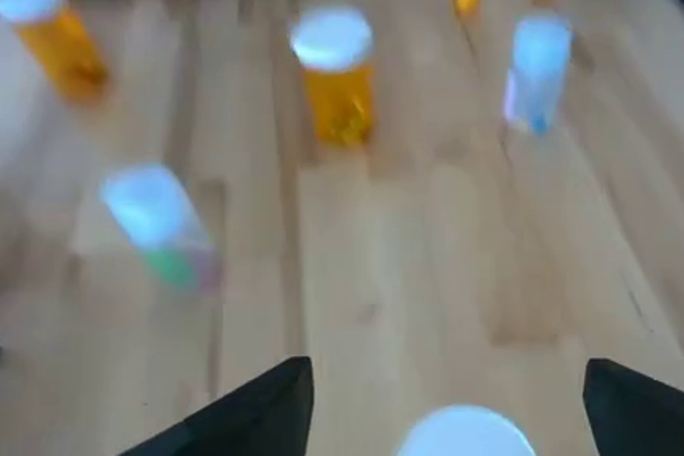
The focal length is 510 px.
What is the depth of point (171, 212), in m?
0.236
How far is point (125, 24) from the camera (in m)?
0.423
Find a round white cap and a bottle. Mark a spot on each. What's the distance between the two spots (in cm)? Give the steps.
Round white cap: pixel (543, 37), depth ≈ 29.1 cm
Bottle: pixel (331, 32), depth ≈ 28.9 cm
Difference across the image ≈ 12.1 cm
Depth difference = 29.1 − 28.9 = 0.2 cm
Total distance = √(difference across the image² + depth difference²) = √(12.1² + 0.2²) = 12.1 cm
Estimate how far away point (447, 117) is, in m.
0.345
